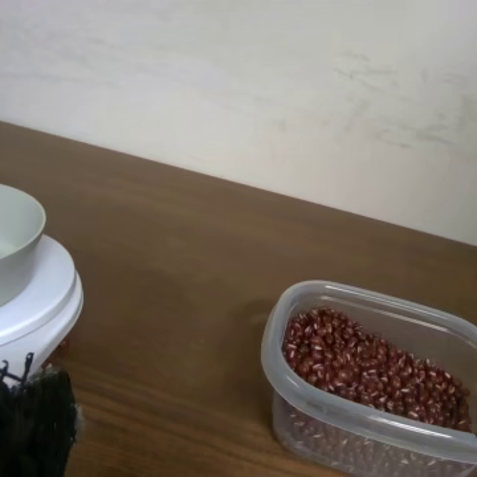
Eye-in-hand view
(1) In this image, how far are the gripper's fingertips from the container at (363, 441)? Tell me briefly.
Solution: 6.9 inches away.
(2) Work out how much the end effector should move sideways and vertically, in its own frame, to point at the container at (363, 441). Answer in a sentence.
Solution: You'd move 1.7 inches right and 5.3 inches down.
